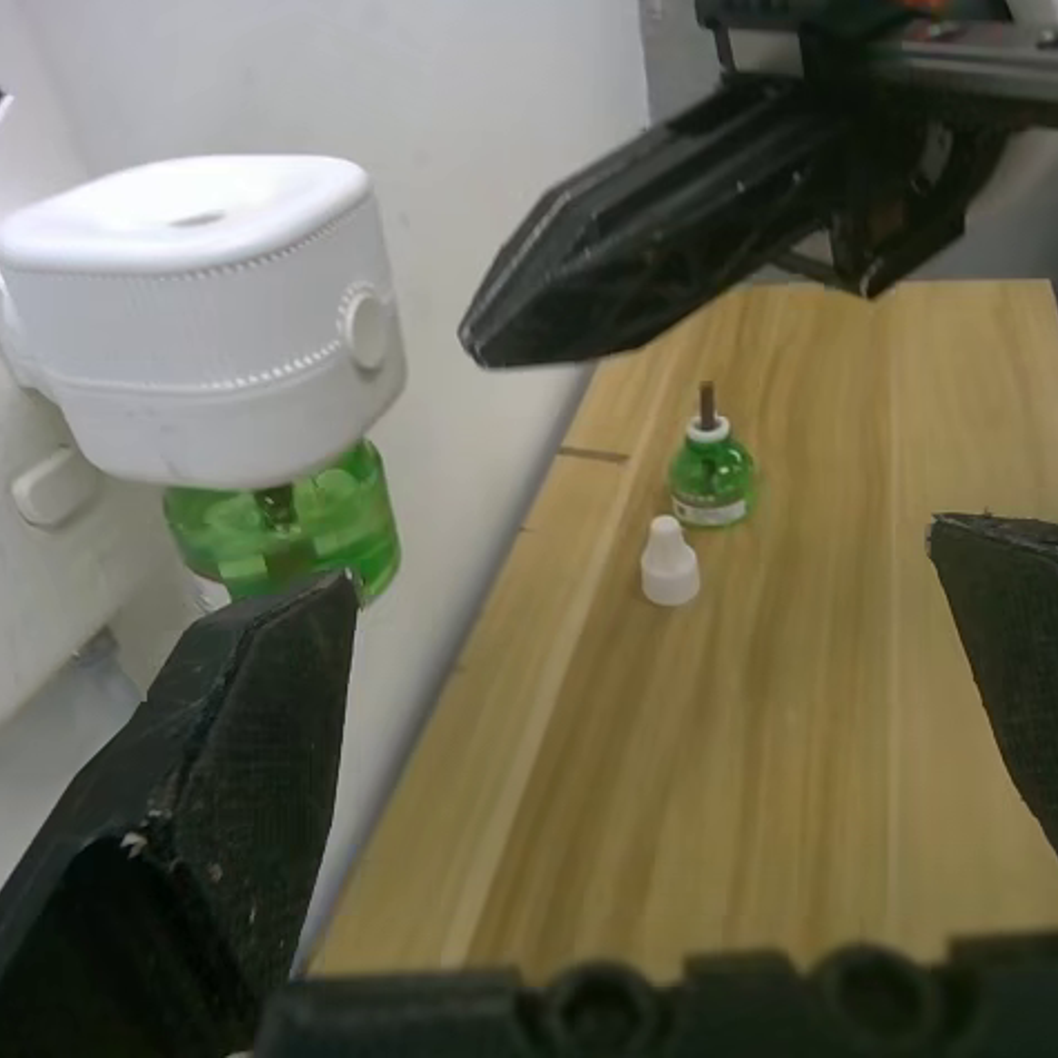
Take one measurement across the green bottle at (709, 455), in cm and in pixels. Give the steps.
Real span ≈ 3.7 cm
Opposite edges: (676, 455), (749, 455)
Span in pixels = 749 - 676 = 73 px
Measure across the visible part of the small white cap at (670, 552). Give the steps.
Real span ≈ 4.2 cm
Opposite edges: (670, 517), (670, 604)
Span in pixels = 604 - 517 = 87 px
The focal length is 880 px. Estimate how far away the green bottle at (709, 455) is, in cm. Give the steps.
Depth = focal length * real span / span in pixels = 880 * 3.7 / 73 = 44.6 cm
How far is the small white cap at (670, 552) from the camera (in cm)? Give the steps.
Depth = focal length * real span / span in pixels = 880 * 4.2 / 87 = 42.5 cm
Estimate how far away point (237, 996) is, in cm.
6.7
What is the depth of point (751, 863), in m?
0.319
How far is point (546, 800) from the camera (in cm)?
34.6
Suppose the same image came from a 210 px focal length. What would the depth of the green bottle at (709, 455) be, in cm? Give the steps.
Depth = focal length * real span / span in pixels = 210 * 3.7 / 73 = 10.6 cm
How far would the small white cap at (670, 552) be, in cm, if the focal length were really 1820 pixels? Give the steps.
Depth = focal length * real span / span in pixels = 1820 * 4.2 / 87 = 87.9 cm
